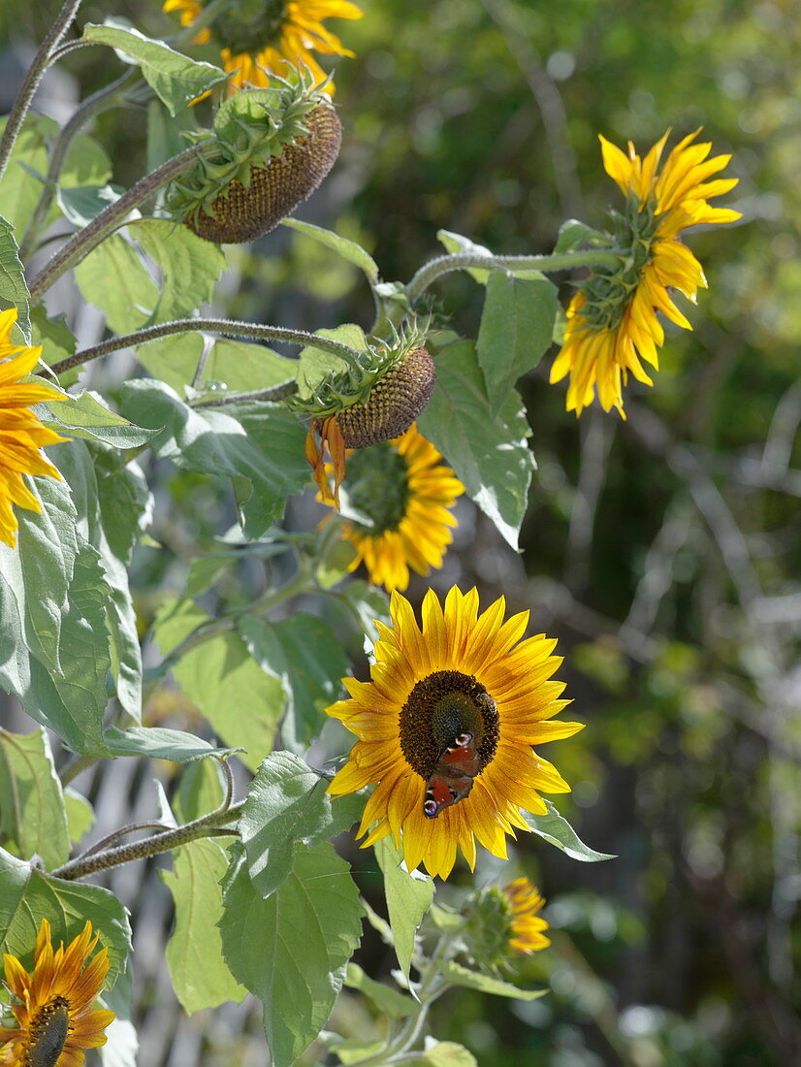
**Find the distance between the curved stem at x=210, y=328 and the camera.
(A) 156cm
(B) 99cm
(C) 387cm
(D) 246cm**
B

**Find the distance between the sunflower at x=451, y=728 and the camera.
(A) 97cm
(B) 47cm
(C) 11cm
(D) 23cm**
A

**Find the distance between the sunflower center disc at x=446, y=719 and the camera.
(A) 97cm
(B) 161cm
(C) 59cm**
A

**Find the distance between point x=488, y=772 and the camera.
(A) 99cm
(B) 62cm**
A

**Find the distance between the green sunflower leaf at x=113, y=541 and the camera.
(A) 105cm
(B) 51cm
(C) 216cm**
A

